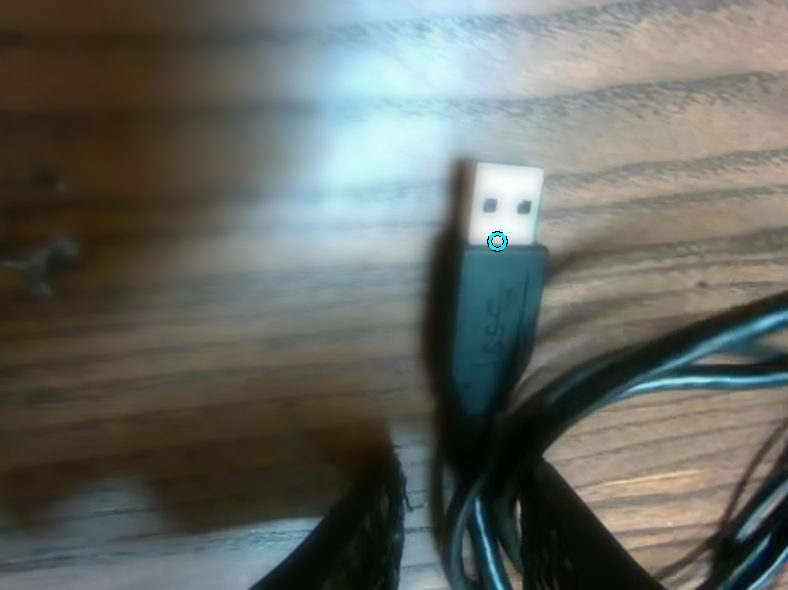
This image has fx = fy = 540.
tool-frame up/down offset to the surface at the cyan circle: Up by 1.6 inches.
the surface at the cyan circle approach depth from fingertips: 0.4 inches.
